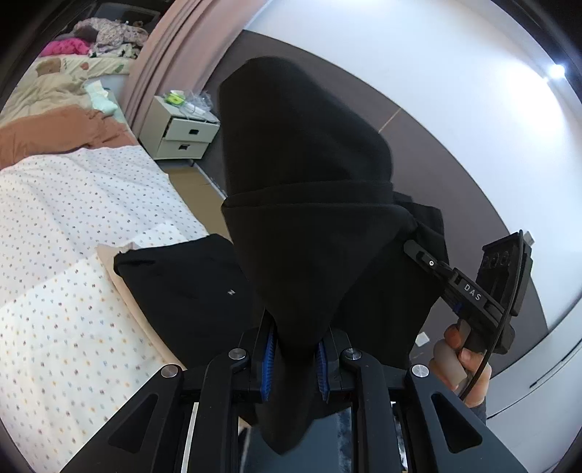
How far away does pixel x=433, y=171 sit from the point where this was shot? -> about 956 millimeters
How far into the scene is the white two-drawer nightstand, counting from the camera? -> about 1230 millimeters
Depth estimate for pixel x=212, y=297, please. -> about 393 millimeters
